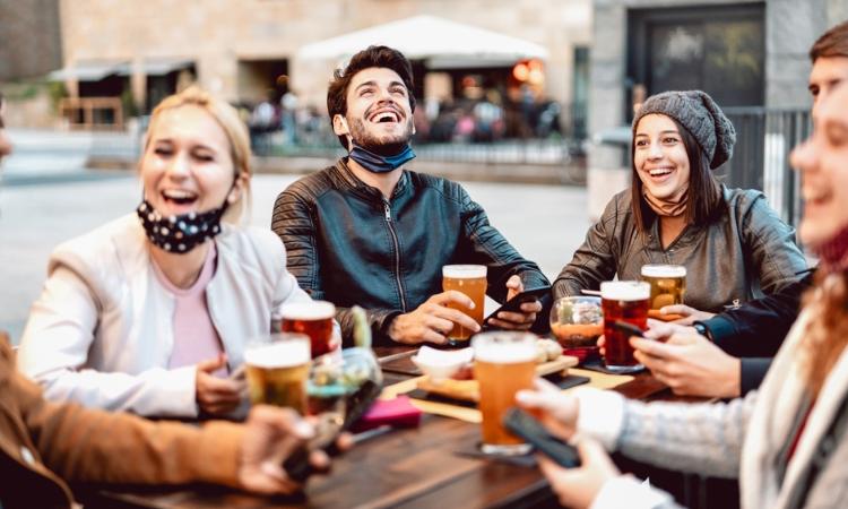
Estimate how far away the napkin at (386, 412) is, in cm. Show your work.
Edges: (352, 425), (421, 418)
Physical size across the view ≈ 15.6 cm
Size in pixels = √((421 - 352)² + (425 - 418)²) = 69 px
Focal length ≈ 1130 px
Distance from the camera = focal length · physical size / size in pixels = 1130 · 15.6 / 69 = 255.5 cm
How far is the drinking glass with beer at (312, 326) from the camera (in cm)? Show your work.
Edges: (313, 300), (313, 358)
Physical size across the view ≈ 14.2 cm
Size in pixels = 358 - 300 = 58 px
Distance from the camera = focal length · physical size / size in pixels = 1130 · 14.2 / 58 = 276.7 cm
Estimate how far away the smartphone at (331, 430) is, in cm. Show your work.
Edges: (377, 382), (291, 478)
Physical size across the view ≈ 26.6 cm
Size in pixels = √((377 - 291)² + (478 - 382)²) = 129 px
Distance from the camera = focal length · physical size / size in pixels = 1130 · 26.6 / 129 = 233.0 cm
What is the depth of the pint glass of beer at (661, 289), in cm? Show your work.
Edges: (640, 273), (686, 273)
Physical size across the view ≈ 14.0 cm
Size in pixels = 686 - 640 = 46 px
Distance from the camera = focal length · physical size / size in pixels = 1130 · 14.0 / 46 = 343.9 cm
